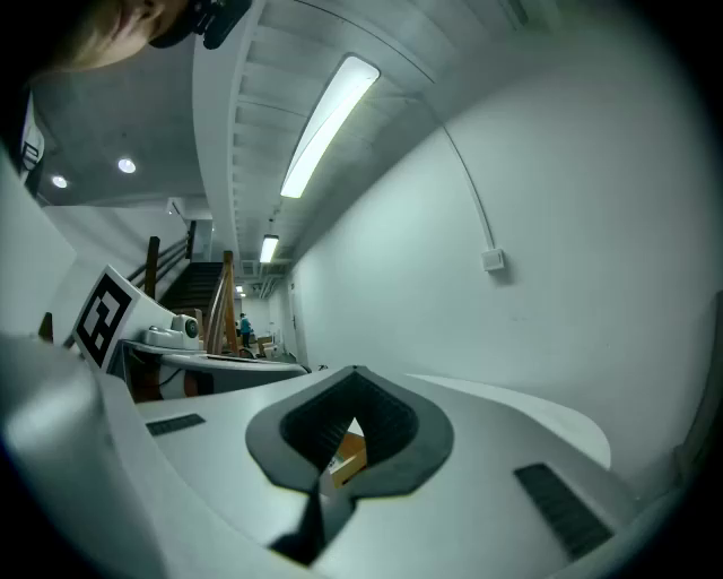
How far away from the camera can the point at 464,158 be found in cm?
68.4

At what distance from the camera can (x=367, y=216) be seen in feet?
4.49

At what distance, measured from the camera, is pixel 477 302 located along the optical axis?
72.1 cm

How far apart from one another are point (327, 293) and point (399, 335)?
121.1 cm

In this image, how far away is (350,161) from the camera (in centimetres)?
147.8

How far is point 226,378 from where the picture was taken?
0.08m

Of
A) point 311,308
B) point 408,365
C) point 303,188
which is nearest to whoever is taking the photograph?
point 408,365

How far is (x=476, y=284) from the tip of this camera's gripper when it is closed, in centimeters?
82.7

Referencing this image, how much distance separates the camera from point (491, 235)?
0.64 metres

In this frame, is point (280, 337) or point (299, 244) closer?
point (299, 244)

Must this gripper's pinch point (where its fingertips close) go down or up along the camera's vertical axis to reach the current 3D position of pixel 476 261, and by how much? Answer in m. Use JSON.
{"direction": "up", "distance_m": 0.165}

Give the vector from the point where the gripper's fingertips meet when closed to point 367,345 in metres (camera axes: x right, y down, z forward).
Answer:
(0.058, 0.476, 1.350)

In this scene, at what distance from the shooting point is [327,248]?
81.07 inches

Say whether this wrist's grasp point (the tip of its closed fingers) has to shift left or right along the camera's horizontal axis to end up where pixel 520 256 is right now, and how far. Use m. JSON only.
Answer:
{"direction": "right", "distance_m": 0.663}

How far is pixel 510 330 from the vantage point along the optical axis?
59.4cm

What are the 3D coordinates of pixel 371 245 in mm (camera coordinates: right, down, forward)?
(74, -319, 1357)

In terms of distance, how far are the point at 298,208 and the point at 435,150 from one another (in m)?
1.86

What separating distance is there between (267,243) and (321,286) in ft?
3.47

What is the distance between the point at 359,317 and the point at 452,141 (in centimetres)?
145.5

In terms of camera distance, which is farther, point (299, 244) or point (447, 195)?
point (299, 244)

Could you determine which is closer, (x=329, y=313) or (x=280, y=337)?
(x=329, y=313)

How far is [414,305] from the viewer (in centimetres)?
103.8

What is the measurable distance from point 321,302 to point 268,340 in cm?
373.5

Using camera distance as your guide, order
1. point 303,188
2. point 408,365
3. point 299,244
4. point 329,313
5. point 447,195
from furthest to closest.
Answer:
point 299,244 → point 329,313 → point 303,188 → point 408,365 → point 447,195

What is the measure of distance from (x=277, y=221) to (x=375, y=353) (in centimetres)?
226.9

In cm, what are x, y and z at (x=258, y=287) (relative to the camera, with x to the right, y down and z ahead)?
(-308.3, 7.0, 462.9)

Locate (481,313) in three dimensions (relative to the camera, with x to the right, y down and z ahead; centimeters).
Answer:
(56.3, 13.3, 70.2)
